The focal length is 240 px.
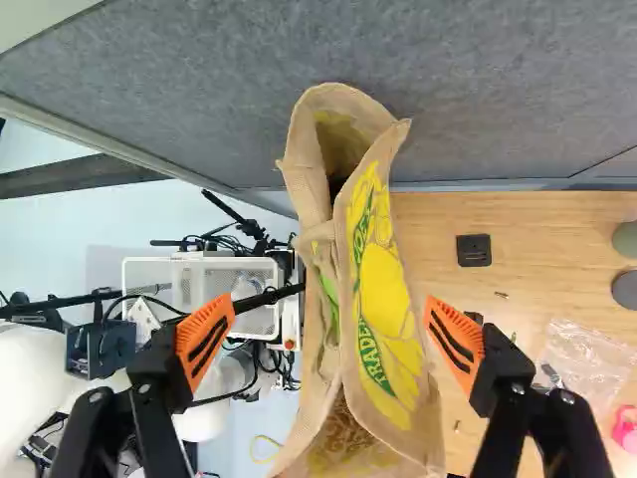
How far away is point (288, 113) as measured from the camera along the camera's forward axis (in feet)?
1.033

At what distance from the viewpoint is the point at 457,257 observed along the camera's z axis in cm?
51.5

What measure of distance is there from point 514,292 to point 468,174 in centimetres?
26.6

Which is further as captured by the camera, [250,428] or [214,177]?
[250,428]

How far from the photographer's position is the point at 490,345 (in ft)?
0.394

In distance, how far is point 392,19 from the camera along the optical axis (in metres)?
0.180

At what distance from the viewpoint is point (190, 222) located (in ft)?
5.147

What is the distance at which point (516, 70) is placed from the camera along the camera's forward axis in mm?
220

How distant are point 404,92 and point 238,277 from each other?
678 mm

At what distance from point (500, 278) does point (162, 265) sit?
38.38 inches

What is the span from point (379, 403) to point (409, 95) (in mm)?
361

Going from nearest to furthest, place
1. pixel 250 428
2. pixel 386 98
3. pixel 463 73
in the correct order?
pixel 463 73 → pixel 386 98 → pixel 250 428

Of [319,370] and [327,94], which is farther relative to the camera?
[319,370]

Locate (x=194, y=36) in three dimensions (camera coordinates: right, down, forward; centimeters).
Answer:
(-11.7, -18.9, 20.1)

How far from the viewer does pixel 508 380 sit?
0.106 m

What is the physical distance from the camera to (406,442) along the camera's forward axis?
0.242 m

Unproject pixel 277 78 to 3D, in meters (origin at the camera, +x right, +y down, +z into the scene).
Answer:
(-0.054, -0.185, 0.251)

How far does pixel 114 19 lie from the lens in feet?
0.598

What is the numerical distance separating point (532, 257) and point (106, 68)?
727mm

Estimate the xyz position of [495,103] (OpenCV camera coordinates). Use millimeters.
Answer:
(198, -174, 273)

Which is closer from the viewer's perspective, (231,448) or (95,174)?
(231,448)

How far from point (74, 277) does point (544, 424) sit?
279.4cm

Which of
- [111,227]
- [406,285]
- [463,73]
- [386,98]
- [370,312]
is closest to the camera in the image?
[463,73]
